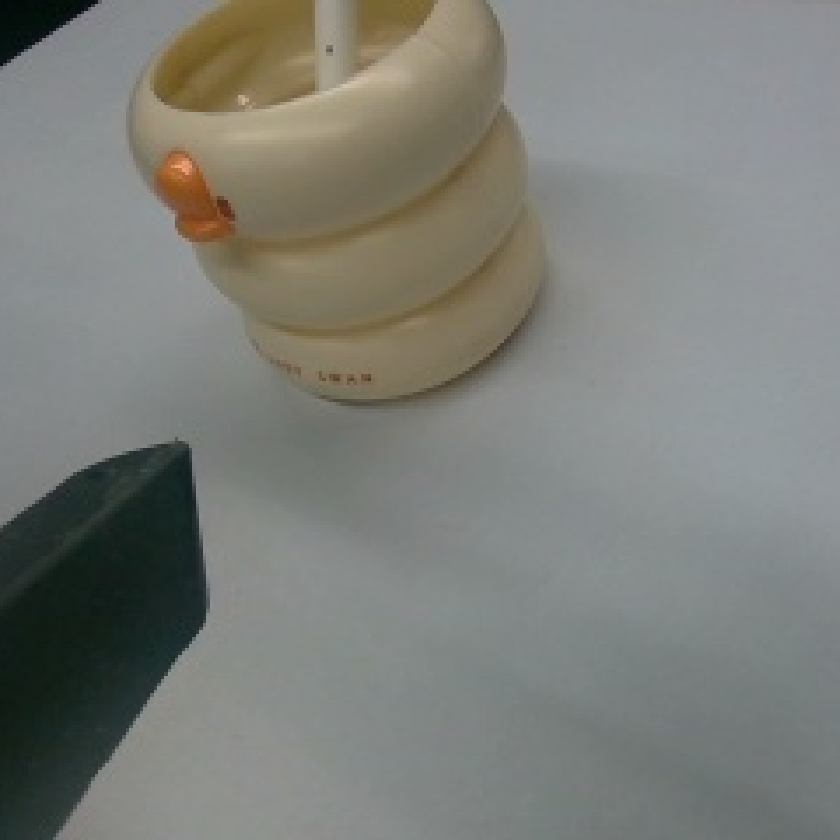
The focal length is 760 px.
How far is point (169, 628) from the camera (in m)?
0.083
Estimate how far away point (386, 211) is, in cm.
18.5
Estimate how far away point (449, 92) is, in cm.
17.7
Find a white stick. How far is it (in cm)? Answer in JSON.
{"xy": [341, 54], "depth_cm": 21.0}
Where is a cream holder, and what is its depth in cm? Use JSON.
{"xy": [344, 190], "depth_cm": 17.6}
